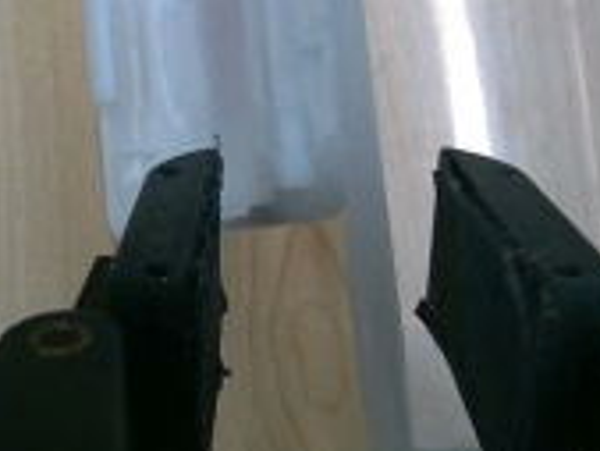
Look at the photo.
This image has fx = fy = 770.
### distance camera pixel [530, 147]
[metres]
about 0.19 metres

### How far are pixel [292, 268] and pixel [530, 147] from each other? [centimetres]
about 6 centimetres

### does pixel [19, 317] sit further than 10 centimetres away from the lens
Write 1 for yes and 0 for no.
1

